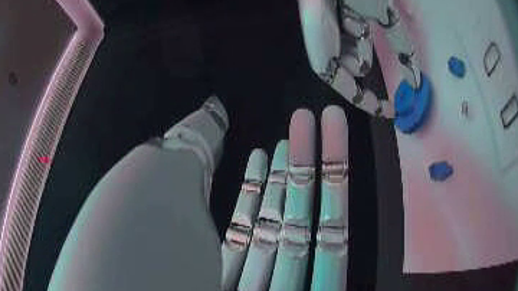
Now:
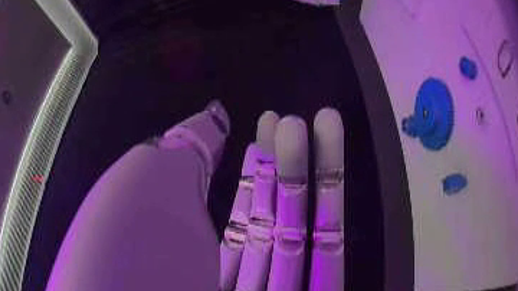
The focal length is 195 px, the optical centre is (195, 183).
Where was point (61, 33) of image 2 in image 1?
[67, 16]
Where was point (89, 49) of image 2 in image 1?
[96, 32]
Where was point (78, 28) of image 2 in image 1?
[84, 11]
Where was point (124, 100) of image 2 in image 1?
[130, 83]
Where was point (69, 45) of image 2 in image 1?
[75, 28]
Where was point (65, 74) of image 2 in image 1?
[71, 56]
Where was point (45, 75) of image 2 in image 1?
[51, 58]
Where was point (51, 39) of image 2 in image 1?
[57, 21]
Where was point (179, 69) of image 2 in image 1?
[185, 55]
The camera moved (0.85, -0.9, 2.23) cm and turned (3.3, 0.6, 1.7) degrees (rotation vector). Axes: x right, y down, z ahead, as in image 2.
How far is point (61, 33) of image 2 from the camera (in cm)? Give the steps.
Match in image 1: (67, 16)
Lens distortion: too large to triangulate
Estimated depth ≈ 116.1 cm
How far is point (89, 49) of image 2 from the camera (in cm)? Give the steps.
Match in image 1: (96, 32)
Lens distortion: too large to triangulate
Estimated depth ≈ 132.5 cm
